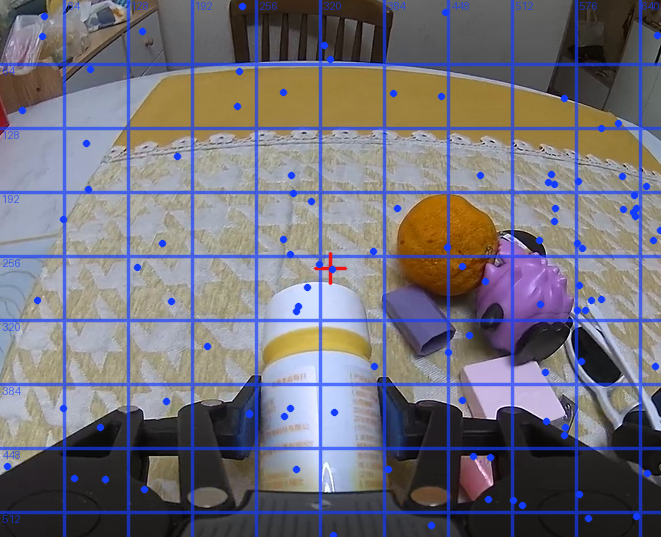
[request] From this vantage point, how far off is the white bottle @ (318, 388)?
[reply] around 4.5 in
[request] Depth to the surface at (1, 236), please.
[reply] around 9.2 in
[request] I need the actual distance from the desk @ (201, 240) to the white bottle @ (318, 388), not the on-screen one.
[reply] around 5.8 in
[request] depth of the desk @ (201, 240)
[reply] around 9.0 in
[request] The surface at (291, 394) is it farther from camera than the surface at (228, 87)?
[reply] no
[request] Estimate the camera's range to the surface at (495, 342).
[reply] around 6.7 in
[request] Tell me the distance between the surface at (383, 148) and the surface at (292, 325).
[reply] around 8.5 in
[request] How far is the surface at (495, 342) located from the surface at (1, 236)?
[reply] around 14.5 in
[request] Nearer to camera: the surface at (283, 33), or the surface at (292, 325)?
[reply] the surface at (292, 325)
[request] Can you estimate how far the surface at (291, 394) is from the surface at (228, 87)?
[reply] around 14.7 in
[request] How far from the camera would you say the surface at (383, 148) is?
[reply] around 12.0 in
